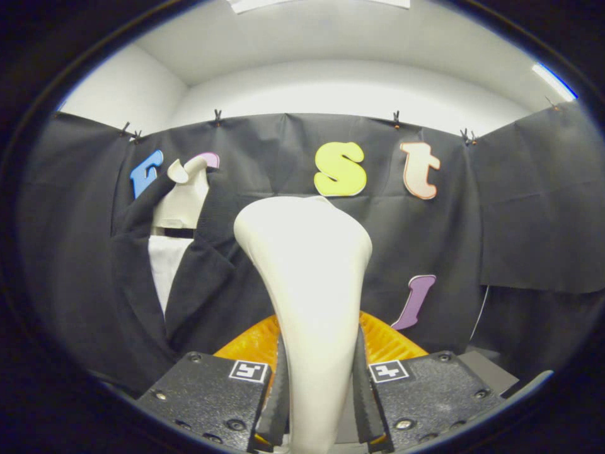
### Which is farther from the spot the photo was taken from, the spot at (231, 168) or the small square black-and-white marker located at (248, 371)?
The spot at (231, 168).

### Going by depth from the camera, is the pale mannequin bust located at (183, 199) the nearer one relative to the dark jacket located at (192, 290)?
Nope.

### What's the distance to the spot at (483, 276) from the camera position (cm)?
~58.0cm.

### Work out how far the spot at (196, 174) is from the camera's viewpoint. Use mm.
~299mm.

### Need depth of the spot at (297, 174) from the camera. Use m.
~0.707m.

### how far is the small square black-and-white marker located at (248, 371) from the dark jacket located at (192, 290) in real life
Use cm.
~23.0cm.

